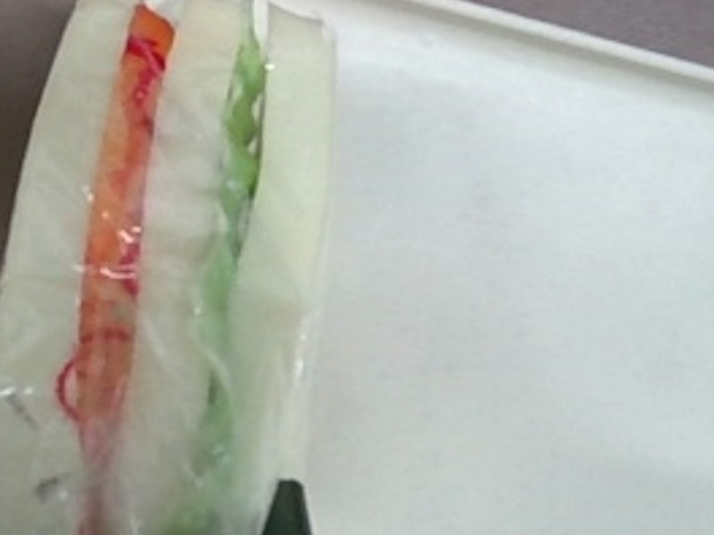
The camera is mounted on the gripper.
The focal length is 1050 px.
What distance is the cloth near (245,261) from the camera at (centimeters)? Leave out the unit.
no cloth in this image
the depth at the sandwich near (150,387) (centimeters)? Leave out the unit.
14.8
